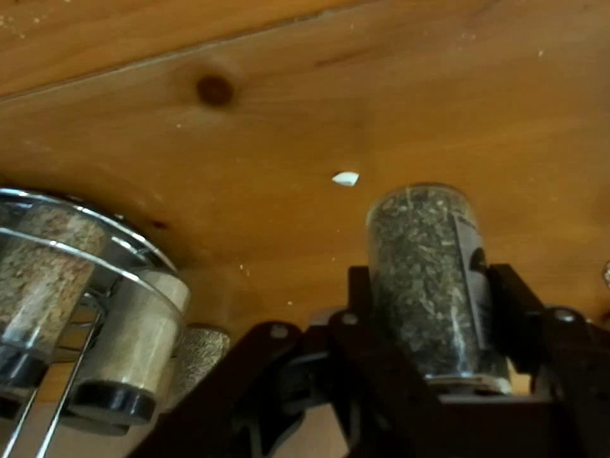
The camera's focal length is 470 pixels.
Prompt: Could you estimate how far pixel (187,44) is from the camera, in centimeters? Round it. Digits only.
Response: 19

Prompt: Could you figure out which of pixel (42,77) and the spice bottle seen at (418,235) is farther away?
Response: pixel (42,77)

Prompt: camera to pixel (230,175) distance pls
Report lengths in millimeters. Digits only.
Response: 252

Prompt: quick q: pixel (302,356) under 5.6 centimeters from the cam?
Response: no

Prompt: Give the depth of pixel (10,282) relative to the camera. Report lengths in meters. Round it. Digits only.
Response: 0.24

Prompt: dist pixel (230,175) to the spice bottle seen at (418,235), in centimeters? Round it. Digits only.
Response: 12

